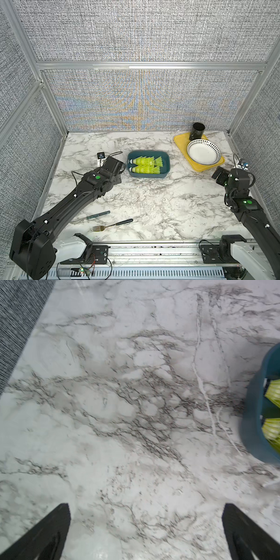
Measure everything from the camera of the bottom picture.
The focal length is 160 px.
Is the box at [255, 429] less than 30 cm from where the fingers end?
yes
